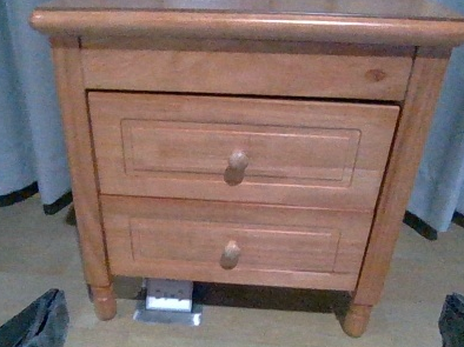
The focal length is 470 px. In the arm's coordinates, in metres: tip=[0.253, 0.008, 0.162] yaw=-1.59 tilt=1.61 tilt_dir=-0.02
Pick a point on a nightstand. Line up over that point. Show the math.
Nightstand: at (251, 21)
Going straight down, the gripper lands: below the picture
Error right in the picture ≈ 0.032 m
Error up in the picture ≈ 0.417 m
Picture right, in the arm's axes = (cos(yaw), sin(yaw)) = (cos(-1.59), sin(-1.59)) = (-0.019, -1.000)
Picture up, in the arm's axes = (-sin(yaw), cos(yaw)) = (1.000, -0.019)
Move = error right * picture right + error up * picture up = 0.032 * (-0.019, -1.000) + 0.417 * (1.000, -0.019) = (0.416, -0.040) m
New position = tip + move = (0.253, 0.008) + (0.416, -0.040) = (0.669, -0.032) m
Length of the move = sqrt(0.416^2 + (-0.040)^2) = 0.418 m
Lined up before the move (within 0.02 m)? 0.418 >= 0.02, so no
